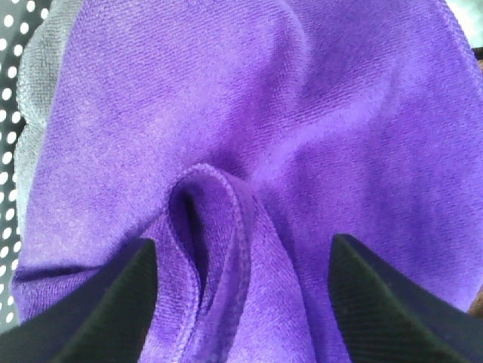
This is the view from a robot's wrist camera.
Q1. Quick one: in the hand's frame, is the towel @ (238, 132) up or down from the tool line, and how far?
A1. 1.2 inches up

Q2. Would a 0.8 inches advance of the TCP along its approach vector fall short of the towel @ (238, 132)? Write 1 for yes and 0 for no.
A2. 1

